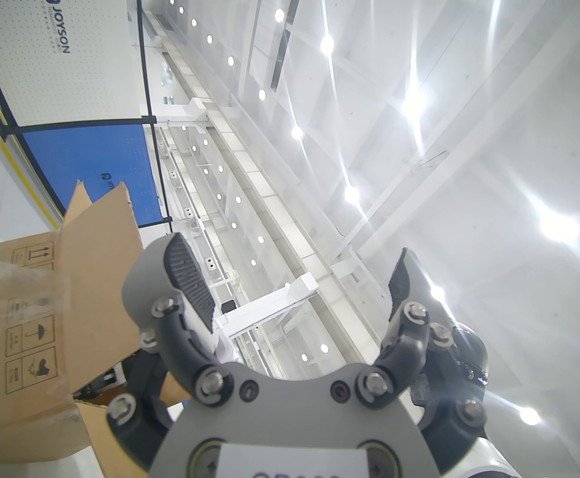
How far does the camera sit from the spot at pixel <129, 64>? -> Close to 1.63m.
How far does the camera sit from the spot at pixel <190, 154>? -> Close to 7.14m.
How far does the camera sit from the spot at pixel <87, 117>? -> Close to 1.76m.
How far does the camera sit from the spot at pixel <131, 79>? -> Close to 1.71m.
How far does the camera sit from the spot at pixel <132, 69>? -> Close to 1.67m.
